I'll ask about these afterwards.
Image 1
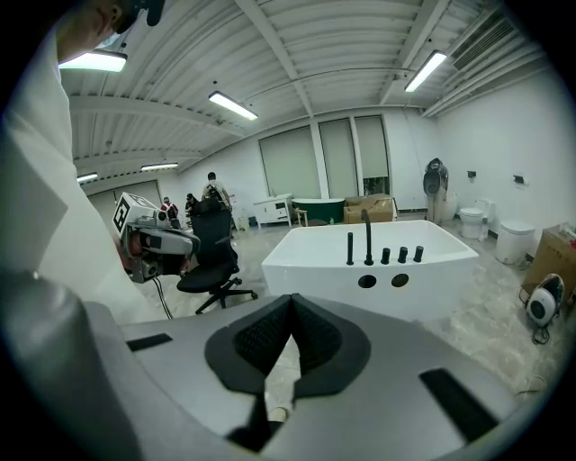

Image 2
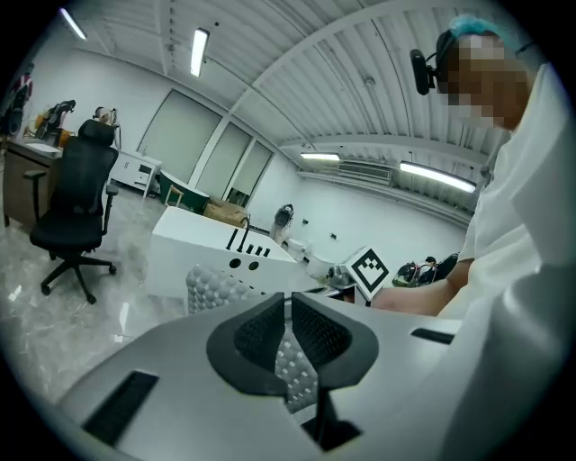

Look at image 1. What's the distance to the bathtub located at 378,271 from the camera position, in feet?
2.2 feet
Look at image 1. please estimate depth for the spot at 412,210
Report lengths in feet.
9.3 feet
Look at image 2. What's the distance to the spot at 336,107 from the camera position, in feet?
5.5 feet
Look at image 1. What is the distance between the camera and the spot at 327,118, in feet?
9.2 feet
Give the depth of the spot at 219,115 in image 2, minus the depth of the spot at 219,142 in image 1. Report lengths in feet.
-2.5 feet
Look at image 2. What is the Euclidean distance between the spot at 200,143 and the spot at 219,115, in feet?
2.9 feet
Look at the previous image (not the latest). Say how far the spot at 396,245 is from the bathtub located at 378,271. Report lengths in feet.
1.1 feet
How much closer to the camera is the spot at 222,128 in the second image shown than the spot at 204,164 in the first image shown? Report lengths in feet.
3.6 feet
